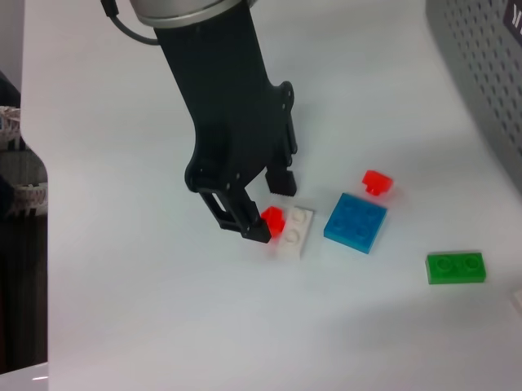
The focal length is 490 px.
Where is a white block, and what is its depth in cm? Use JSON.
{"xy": [295, 231], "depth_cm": 32.4}
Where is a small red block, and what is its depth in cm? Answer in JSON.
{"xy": [272, 217], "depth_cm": 32.5}
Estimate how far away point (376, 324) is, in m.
0.29
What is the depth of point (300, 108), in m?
0.38
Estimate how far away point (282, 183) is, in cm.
33.0
